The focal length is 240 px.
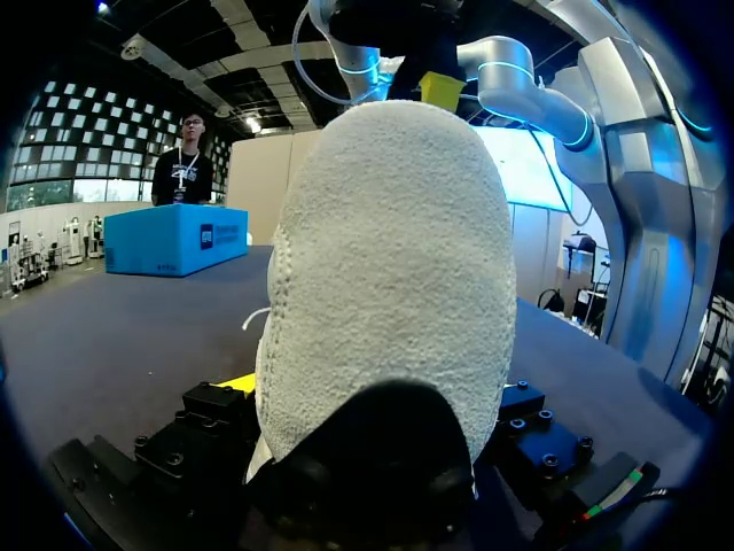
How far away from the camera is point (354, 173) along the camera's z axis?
0.140 feet

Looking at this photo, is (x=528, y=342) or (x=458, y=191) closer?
(x=458, y=191)

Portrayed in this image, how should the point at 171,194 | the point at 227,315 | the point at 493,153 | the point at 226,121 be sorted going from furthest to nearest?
the point at 226,121
the point at 493,153
the point at 171,194
the point at 227,315

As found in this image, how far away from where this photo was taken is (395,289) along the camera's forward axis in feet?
0.138

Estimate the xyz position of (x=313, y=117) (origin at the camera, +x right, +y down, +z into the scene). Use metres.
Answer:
(-1.147, -3.648, 4.448)

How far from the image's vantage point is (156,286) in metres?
0.295

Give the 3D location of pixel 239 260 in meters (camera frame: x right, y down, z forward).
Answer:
(-0.340, -0.057, 0.593)

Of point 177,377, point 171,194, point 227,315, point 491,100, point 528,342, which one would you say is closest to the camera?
point 177,377

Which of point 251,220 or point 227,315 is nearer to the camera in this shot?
point 227,315

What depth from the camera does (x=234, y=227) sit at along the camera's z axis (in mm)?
601

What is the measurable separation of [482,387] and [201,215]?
0.551 m

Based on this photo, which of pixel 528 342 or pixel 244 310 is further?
pixel 244 310

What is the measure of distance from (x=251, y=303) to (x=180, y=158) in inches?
61.95

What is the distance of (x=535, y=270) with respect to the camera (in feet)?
7.101

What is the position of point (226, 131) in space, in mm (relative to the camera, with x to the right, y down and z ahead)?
(-3510, -3790, 4542)

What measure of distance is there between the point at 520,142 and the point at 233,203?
2.879 meters

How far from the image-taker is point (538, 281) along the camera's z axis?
7.169 ft

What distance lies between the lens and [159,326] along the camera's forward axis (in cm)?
17.8

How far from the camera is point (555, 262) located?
7.217 feet

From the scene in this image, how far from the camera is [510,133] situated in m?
1.433

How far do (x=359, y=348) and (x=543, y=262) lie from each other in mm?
2874

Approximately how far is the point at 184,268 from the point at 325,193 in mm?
474

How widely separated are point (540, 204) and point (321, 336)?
2004 mm
